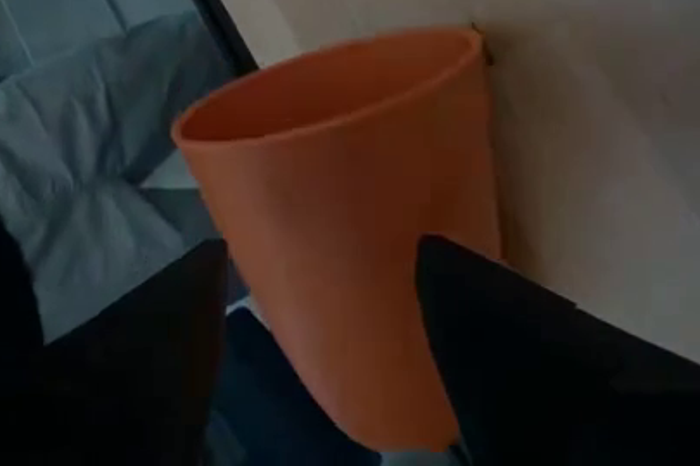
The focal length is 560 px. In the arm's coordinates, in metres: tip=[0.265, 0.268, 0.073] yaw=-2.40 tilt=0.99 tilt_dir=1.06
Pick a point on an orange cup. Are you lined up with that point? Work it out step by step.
Orange cup: at (336, 147)
Spot straight below the gripper: (406, 209)
Gap right in the image ≈ -0.011 m
Gap up in the image ≈ 0.014 m
Image right, in the arm's axes = (cos(yaw), sin(yaw)) = (cos(-2.40), sin(-2.40)) = (-0.737, -0.675)
Image up, in the arm's axes = (-sin(yaw), cos(yaw)) = (0.675, -0.737)
Move = gap right × image right + gap up × image up = -0.011 × (-0.737, -0.675) + 0.014 × (0.675, -0.737) = (0.018, -0.003) m
Target = tip + move = (0.265, 0.268) + (0.018, -0.003) = (0.283, 0.265) m
Length of the move = √(0.018² + (-0.003)²) = 0.018 m
Lined up (within 0.02 m)? 0.018 < 0.02, so yes
